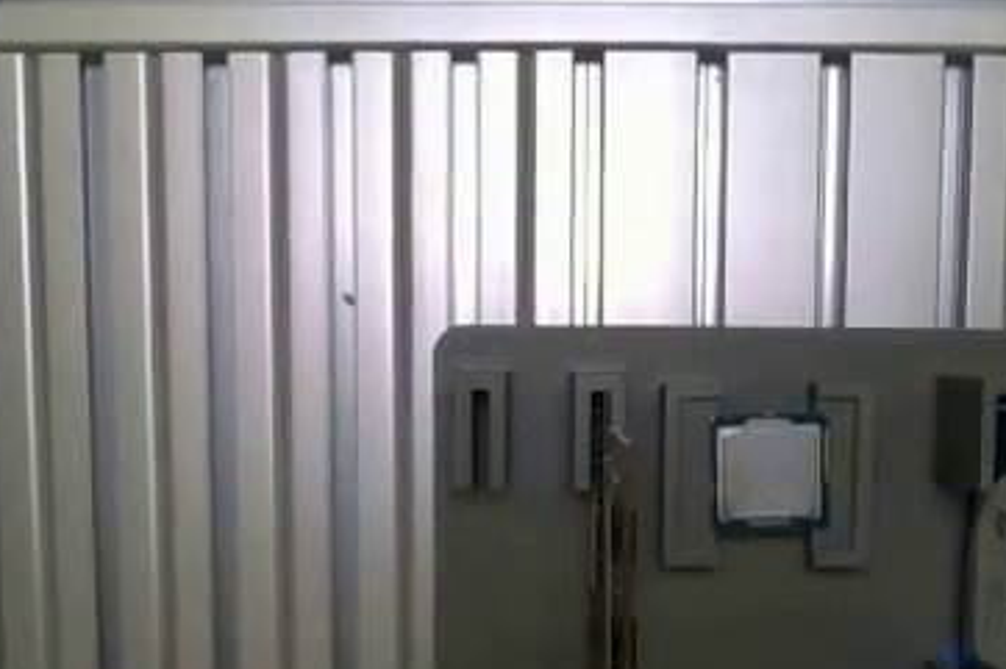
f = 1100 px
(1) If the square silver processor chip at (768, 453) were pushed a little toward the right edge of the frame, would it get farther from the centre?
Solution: yes
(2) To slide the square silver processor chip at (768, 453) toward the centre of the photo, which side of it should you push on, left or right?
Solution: right
